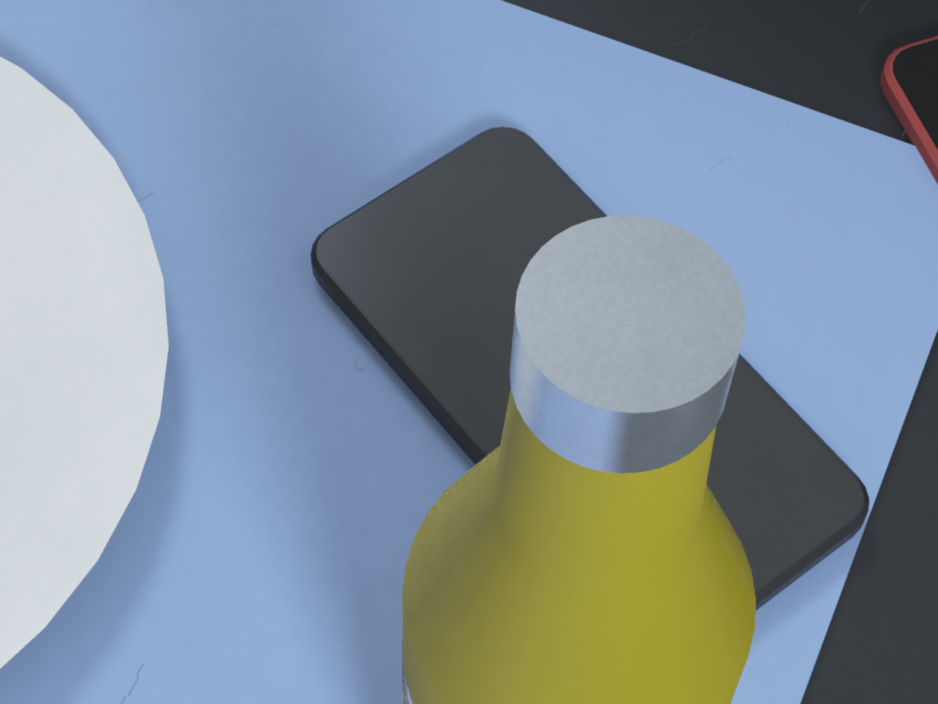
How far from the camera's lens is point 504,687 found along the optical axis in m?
0.325

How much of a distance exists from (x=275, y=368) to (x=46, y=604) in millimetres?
89

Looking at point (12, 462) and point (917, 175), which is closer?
point (12, 462)

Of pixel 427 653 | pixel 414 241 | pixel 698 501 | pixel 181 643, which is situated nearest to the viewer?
pixel 698 501

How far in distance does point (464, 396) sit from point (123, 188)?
0.106 metres

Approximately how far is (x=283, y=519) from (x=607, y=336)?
252mm

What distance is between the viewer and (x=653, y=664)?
12.56 inches

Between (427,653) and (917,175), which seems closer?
(427,653)

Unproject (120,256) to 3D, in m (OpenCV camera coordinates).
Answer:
(-0.089, -0.024, 0.524)

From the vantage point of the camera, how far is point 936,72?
571 mm

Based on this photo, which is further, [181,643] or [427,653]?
[181,643]

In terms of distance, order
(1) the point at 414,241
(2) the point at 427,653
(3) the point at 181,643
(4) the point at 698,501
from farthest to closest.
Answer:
(1) the point at 414,241, (3) the point at 181,643, (2) the point at 427,653, (4) the point at 698,501

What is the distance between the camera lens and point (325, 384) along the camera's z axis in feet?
1.719

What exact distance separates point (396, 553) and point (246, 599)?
0.124ft

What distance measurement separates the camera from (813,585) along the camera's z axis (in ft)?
1.638

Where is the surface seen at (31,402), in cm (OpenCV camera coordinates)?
(-10.9, 1.3, 50.8)

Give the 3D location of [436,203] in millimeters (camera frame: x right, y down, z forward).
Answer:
(-9, -39, 543)

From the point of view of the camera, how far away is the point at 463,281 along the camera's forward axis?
0.531 metres

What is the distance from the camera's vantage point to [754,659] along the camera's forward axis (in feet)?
1.605

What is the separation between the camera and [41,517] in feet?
1.604

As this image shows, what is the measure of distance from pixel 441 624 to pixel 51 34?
30.3 cm

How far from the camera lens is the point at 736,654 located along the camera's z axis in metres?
0.337

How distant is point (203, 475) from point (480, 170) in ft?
0.367
